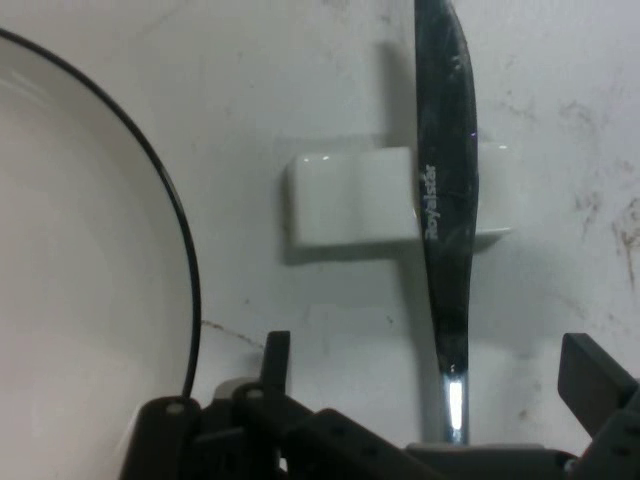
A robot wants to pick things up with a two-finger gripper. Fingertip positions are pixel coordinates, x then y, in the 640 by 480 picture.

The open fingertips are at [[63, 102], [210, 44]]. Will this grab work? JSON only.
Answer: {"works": false, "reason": "slips"}

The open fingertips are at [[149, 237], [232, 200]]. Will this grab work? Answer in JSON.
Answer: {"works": true}

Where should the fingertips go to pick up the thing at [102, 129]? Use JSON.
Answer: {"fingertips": [[138, 212], [237, 226]]}

